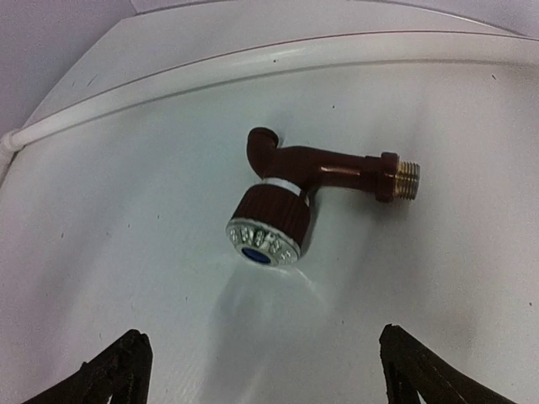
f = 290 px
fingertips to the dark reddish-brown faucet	5 centimetres
